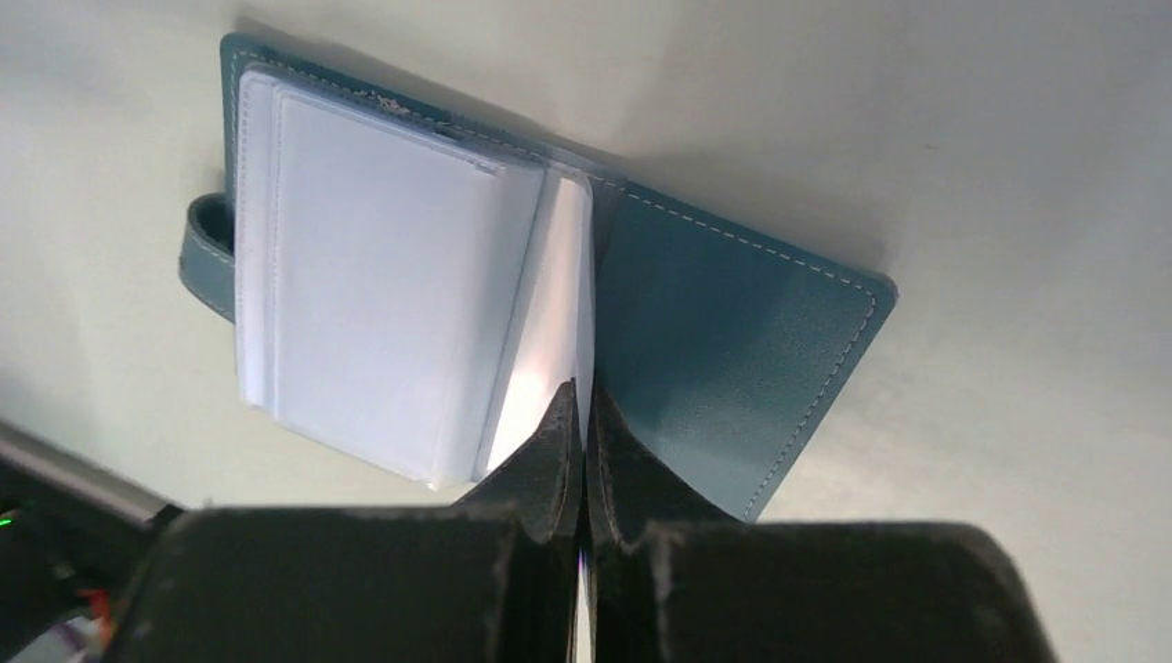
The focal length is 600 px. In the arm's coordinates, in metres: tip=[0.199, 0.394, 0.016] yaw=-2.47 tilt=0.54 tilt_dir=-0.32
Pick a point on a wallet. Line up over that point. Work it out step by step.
Wallet: at (738, 321)
Spot straight below the gripper: (591, 388)
Error right in the picture ≈ 0.035 m
Error up in the picture ≈ 0.025 m
Picture right, in the arm's axes = (cos(yaw), sin(yaw)) = (cos(-2.47), sin(-2.47)) = (-0.783, -0.622)
Picture up, in the arm's axes = (-sin(yaw), cos(yaw)) = (0.622, -0.783)
Move = error right × picture right + error up × picture up = 0.035 × (-0.783, -0.622) + 0.025 × (0.622, -0.783) = (-0.012, -0.041) m
Goal = tip + move = (0.199, 0.394) + (-0.012, -0.041) = (0.187, 0.353) m
Distance to move = √((-0.012)² + (-0.041)²) = 0.043 m
Lined up already (within 0.02 m)? 0.043 ≥ 0.02, so no
